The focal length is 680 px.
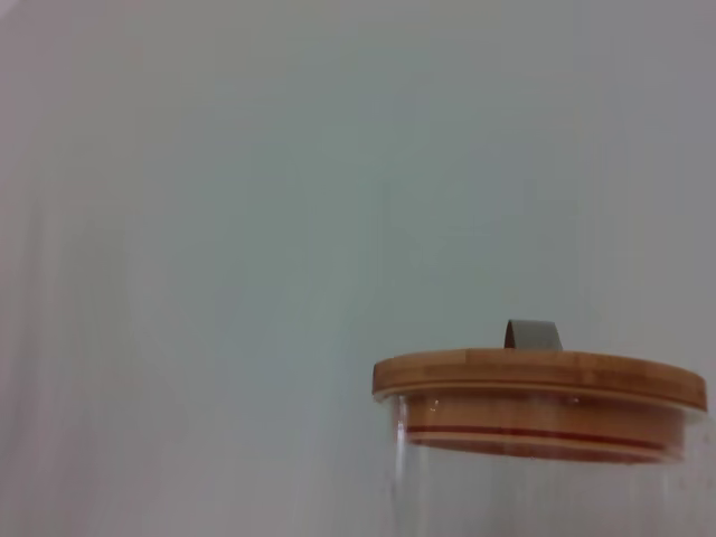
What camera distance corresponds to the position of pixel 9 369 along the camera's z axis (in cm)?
75.8

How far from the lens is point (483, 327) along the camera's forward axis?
0.503 m

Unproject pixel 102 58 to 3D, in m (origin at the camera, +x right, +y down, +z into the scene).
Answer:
(-0.305, -0.247, 0.792)

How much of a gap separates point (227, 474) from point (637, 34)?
18.66 inches

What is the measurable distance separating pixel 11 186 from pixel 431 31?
55.3 centimetres

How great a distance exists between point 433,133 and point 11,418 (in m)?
0.547

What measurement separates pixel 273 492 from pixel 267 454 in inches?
1.20

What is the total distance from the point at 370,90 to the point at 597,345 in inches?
11.53

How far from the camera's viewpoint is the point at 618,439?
0.263 meters

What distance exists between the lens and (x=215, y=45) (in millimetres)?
705

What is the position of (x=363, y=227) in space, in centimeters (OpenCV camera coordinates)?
(-0.2, -3.7, 56.9)

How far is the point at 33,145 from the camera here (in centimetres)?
82.5

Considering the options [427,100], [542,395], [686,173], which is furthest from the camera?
[427,100]

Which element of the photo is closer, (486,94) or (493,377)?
(493,377)

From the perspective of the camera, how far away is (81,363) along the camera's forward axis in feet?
2.303

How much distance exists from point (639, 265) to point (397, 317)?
181 mm

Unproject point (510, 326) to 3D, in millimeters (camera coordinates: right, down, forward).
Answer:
(69, 26, 324)

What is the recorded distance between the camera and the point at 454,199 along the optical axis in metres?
0.540

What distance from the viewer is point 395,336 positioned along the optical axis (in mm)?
532

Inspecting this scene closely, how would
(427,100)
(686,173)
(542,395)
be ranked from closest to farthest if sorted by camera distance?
(542,395) < (686,173) < (427,100)

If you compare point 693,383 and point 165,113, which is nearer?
point 693,383

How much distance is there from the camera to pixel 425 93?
0.574m
